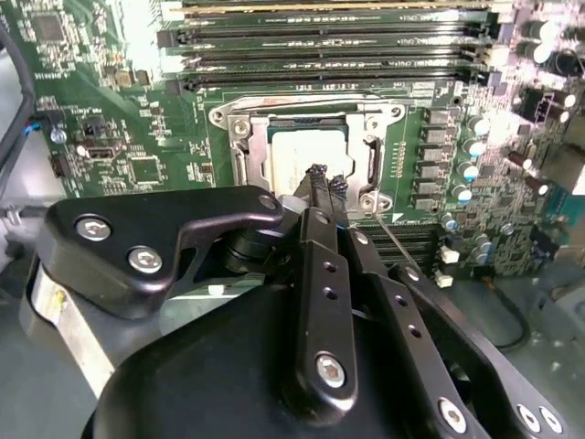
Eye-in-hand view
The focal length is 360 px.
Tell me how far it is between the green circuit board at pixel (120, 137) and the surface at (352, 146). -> 126 millimetres
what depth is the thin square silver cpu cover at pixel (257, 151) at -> 194 millimetres
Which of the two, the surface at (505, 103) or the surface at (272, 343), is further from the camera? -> the surface at (505, 103)
